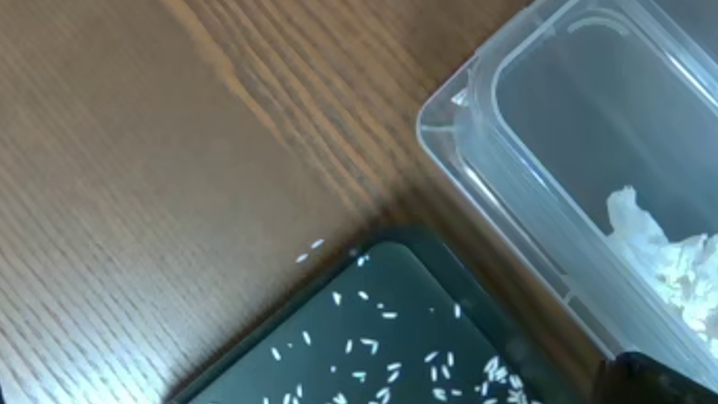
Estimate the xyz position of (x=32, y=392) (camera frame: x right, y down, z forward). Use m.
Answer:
(-0.165, 0.096, 0.333)

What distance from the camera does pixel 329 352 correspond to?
34.3 centimetres

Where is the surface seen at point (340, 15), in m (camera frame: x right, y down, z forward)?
(-0.010, -0.100, 0.357)

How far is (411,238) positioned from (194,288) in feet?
0.372

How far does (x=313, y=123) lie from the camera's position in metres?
0.352

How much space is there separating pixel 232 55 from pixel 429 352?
183mm

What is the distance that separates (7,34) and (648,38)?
344 mm

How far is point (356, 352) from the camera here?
34.4 cm

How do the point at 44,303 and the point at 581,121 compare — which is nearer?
the point at 44,303

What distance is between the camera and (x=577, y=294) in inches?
13.92

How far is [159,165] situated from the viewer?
34.5cm

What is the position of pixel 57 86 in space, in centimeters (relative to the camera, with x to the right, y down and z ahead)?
(-16.0, -6.1, 34.2)

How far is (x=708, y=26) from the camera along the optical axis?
373mm

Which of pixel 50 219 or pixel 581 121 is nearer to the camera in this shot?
pixel 50 219

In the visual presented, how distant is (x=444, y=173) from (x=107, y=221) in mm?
176

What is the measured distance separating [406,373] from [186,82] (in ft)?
0.613

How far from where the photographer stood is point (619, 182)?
0.365 meters

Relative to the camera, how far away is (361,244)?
0.349 m

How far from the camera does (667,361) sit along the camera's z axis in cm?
35.0

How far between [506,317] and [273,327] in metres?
0.117
